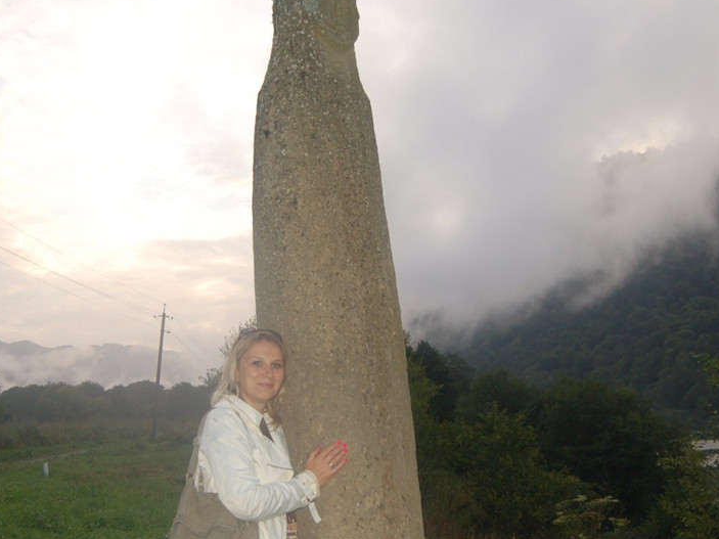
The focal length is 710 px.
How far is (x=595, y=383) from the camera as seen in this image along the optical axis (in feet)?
148

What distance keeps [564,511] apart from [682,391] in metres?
50.0

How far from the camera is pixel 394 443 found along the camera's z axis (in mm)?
3539

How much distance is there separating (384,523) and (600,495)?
3681 centimetres

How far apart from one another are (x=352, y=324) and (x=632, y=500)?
38.6m

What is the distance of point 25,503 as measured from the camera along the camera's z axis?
14.9 metres

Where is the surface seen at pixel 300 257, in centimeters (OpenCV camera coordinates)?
(-31, -6, 366)

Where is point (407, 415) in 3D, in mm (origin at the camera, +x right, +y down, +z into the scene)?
(251, 772, 3711)

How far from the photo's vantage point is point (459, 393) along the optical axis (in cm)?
5106

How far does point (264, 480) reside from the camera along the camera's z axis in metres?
2.85

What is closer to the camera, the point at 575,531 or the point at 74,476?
the point at 575,531

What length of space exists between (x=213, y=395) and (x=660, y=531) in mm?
30077

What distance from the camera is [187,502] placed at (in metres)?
2.72

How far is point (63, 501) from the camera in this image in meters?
15.3

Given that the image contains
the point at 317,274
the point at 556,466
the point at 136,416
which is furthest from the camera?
the point at 136,416

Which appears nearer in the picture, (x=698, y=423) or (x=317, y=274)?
(x=317, y=274)

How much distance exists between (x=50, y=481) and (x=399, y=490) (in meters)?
19.8

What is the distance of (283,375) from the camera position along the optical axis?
10.3ft

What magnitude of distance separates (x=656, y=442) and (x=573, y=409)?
5.10m

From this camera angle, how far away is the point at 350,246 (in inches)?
146

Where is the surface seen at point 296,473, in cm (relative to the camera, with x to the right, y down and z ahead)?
(-31, 100, 343)

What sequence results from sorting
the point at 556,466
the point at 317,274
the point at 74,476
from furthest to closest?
the point at 556,466 → the point at 74,476 → the point at 317,274

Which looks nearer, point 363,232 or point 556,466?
point 363,232
